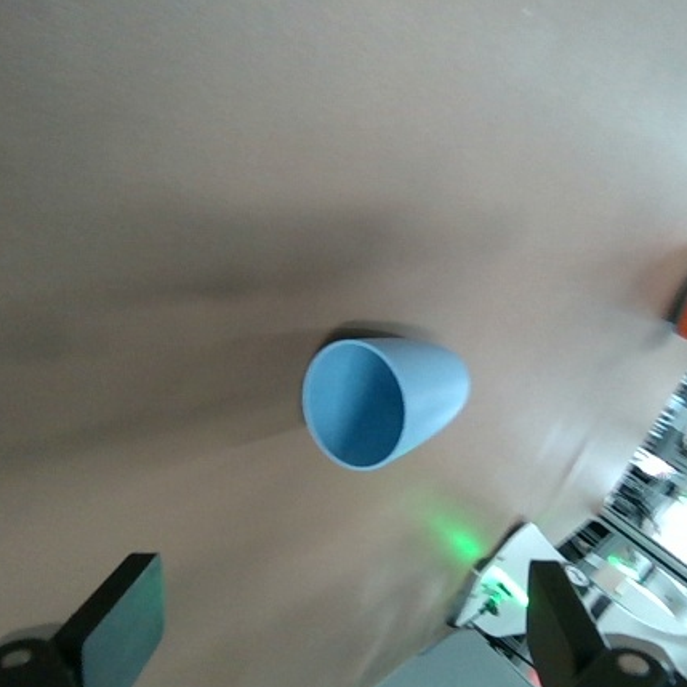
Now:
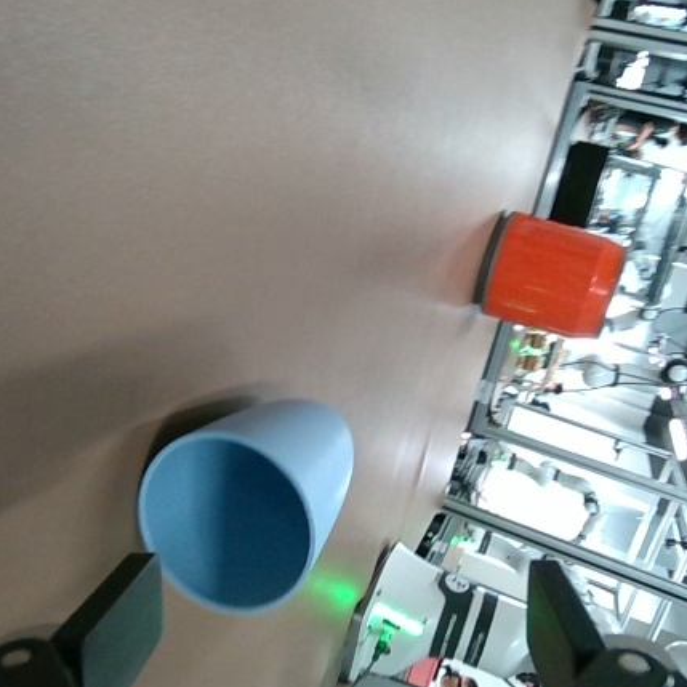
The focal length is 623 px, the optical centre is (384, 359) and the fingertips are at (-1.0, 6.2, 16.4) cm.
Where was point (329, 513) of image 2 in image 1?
[425, 427]
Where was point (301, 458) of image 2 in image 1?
[418, 382]
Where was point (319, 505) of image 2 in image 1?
[417, 417]
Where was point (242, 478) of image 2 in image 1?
[379, 390]
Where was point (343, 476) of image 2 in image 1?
[450, 409]
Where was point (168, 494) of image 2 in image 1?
[326, 381]
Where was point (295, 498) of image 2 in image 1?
[401, 405]
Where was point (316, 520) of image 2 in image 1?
[409, 424]
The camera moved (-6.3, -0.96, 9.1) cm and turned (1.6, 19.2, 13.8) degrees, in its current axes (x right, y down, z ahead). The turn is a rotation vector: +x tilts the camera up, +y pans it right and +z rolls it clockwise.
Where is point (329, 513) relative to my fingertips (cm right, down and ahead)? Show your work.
Match in image 1: (425, 427)
Lens distortion: small
Corrected for the turn = (425, 427) rotated by (-1.6, -19.2, -13.8) degrees = (232, 461)
Shift in x = 232 - 329 = -97 px
Pixels from centre = 232 - 384 = -152 px
Depth = (focal length · move right - pixels from centre · move ahead) / shift = (623 · (-6.3) - (-152) · 9.1) / (-97) = (-3924.9 - (-1383.2)) / (-97) = -2541.7 / (-97) = 26.2 cm
Right of the camera = (x - centre x) · depth / focal length = (329 - 384) · 26.2 / 623 = -2.3 cm
Down from the camera = (y - centre y) · depth / focal length = (513 - 359) · 26.2 / 623 = 6.5 cm
From the fingertips = (right, down, depth) - fingertips = (-2.3, 6.5, 26.2) - (-1.0, 6.2, 16.4) = (-1.3, 0.3, 9.8) cm
Would closing now pinch that exact spot? no
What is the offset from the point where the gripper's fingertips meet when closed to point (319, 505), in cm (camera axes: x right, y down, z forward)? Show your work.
Match in image 1: (417, 417)
Lens distortion: small
Corrected for the turn = (417, 417) rotated by (-1.6, -19.2, -13.8) degrees = (221, 453)
Shift in x = 221 - 319 = -98 px
Pixels from centre = 221 - 384 = -163 px
Depth = (focal length · move right - pixels from centre · move ahead) / shift = (623 · (-6.3) - (-163) · 9.1) / (-98) = (-3924.9 - (-1483.3)) / (-98) = -2441.6 / (-98) = 24.9 cm
Right of the camera = (x - centre x) · depth / focal length = (319 - 384) · 24.9 / 623 = -2.6 cm
Down from the camera = (y - centre y) · depth / focal length = (505 - 359) · 24.9 / 623 = 5.8 cm
From the fingertips = (right, down, depth) - fingertips = (-2.6, 5.8, 24.9) - (-1.0, 6.2, 16.4) = (-1.6, -0.4, 8.5) cm
Would closing now pinch that exact spot? no
